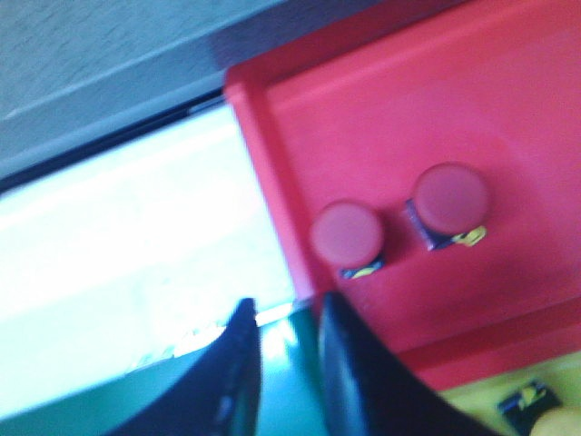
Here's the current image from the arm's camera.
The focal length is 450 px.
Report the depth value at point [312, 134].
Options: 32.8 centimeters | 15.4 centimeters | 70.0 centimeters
32.8 centimeters
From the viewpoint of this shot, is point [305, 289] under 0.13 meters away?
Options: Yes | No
No
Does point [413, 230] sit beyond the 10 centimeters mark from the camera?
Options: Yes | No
Yes
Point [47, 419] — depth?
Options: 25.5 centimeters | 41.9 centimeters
25.5 centimeters
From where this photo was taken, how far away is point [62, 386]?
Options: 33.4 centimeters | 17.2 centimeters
33.4 centimeters
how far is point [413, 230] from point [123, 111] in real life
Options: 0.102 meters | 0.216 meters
0.216 meters
